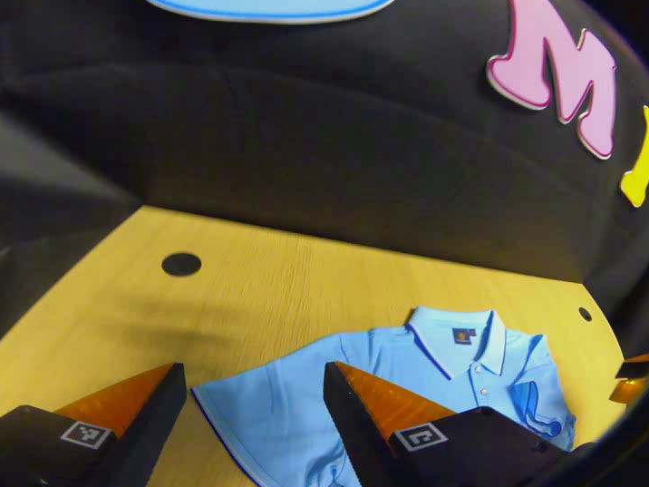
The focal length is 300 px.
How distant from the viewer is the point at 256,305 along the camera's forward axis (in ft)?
1.033

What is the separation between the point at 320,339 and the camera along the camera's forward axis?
29.1cm

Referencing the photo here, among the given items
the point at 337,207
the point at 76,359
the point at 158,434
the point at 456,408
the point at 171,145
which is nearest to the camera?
the point at 158,434

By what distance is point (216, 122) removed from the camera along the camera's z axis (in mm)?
280

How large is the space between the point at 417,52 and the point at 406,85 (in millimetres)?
46

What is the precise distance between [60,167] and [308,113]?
0.359 m

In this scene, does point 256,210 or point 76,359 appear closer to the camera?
point 76,359

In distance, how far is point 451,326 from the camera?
0.344m

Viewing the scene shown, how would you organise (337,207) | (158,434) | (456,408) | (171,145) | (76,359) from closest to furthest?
(158,434), (76,359), (456,408), (171,145), (337,207)

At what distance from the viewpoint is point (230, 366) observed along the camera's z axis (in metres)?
0.236

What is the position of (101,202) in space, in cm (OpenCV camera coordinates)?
(-33.4, -7.2, 34.1)

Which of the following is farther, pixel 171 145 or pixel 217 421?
pixel 171 145

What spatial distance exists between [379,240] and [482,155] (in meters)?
0.212

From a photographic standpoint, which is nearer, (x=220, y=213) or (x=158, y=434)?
(x=158, y=434)

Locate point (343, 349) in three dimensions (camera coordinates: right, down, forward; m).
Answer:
(0.025, 0.124, 0.285)

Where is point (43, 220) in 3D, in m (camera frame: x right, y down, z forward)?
(-0.426, -0.040, 0.287)

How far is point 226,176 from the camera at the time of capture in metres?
0.343

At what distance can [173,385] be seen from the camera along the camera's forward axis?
0.358 feet

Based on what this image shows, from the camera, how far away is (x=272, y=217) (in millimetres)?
404

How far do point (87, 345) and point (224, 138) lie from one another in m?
0.299

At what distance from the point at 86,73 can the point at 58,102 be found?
0.067 metres

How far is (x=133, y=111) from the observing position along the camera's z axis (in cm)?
24.9

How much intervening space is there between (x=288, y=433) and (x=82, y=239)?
413mm
